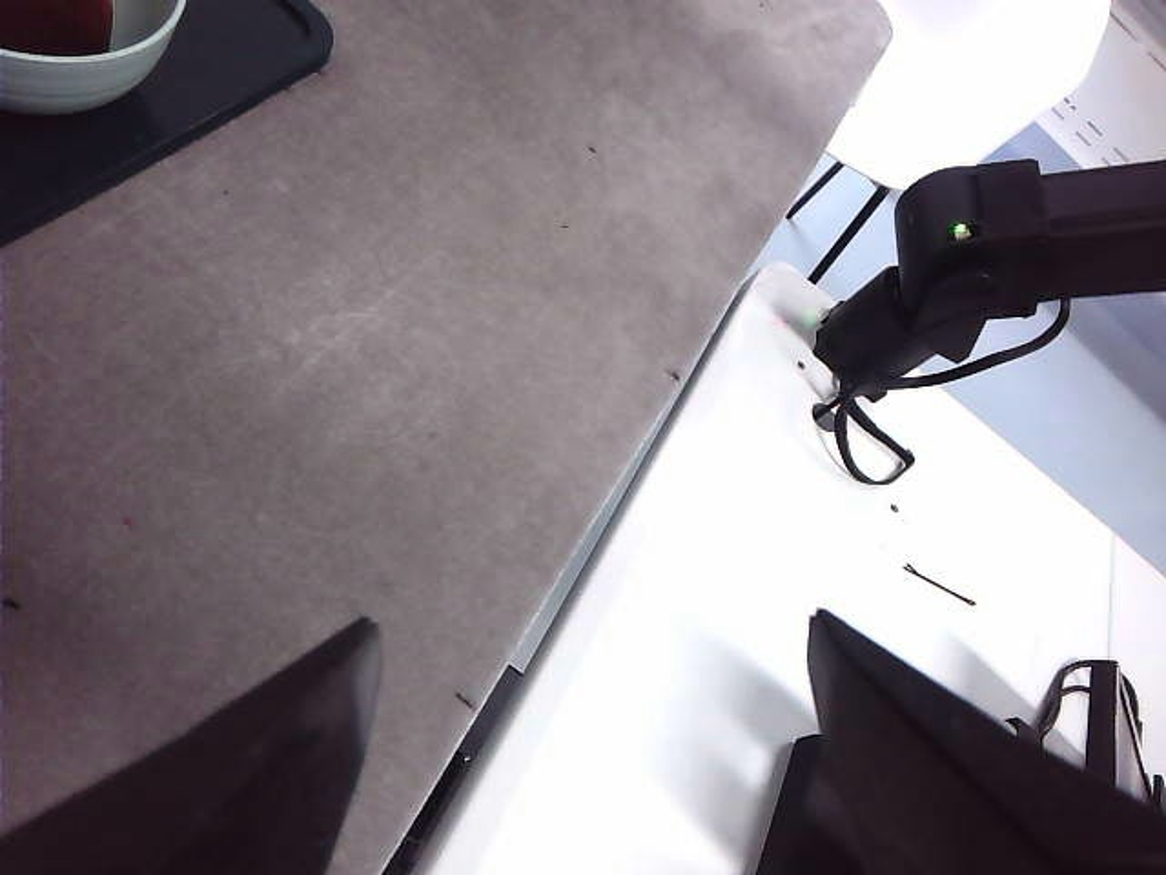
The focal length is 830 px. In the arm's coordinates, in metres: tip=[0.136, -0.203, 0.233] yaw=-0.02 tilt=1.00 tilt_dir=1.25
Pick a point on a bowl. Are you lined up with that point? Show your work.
Bowl: at (39, 82)
Where the gripper would land if lowered vertically: (339, 832)
Error right in the picture ≈ -0.161 m
Error up in the picture ≈ 0.234 m
Picture right, in the arm's axes = (cos(yaw), sin(yaw)) = (cos(-0.02), sin(-0.02)) = (1.000, -0.020)
Picture up, in the arm's axes = (-sin(yaw), cos(yaw)) = (0.020, 1.000)
Move = error right × picture right + error up × picture up = -0.161 × (1.000, -0.020) + 0.234 × (0.020, 1.000) = (-0.156, 0.237) m
New position = tip + move = (0.136, -0.203) + (-0.156, 0.237) = (-0.020, 0.034) m
Distance to move = √((-0.156)² + 0.237²) = 0.284 m
Lined up (within 0.02 m)? 0.284 ≥ 0.02, so no
